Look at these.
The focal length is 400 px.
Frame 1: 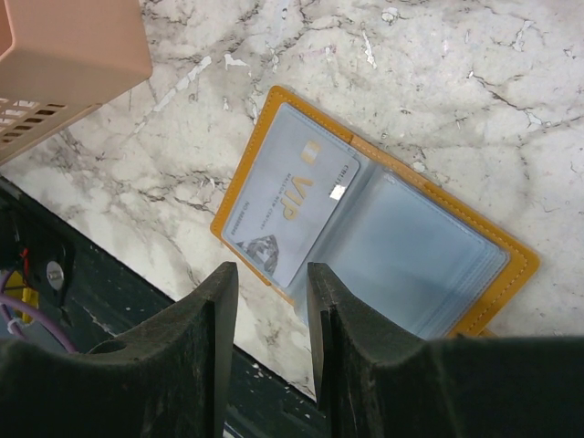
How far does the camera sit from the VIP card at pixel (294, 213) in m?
0.218
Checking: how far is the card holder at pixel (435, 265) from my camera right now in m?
0.175
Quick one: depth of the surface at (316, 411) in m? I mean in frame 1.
0.240
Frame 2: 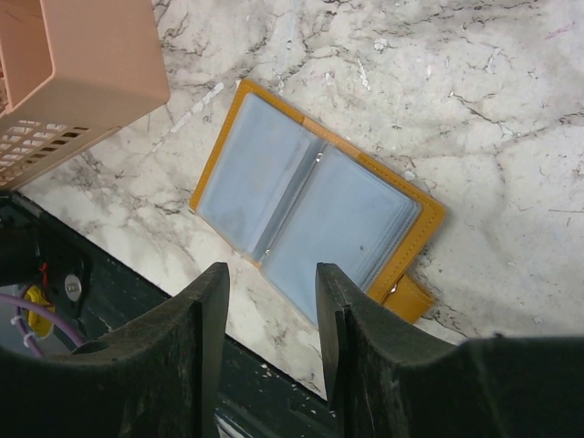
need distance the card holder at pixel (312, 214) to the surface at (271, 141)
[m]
0.054
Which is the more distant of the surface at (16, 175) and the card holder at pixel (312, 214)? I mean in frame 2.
surface at (16, 175)
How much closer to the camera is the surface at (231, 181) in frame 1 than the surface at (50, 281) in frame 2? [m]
0.178
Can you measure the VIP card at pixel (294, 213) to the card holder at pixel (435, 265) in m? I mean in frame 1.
0.079
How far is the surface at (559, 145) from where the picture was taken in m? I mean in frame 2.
0.176
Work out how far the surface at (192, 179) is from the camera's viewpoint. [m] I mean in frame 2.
0.303
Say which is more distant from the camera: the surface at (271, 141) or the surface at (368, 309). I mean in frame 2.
surface at (271, 141)
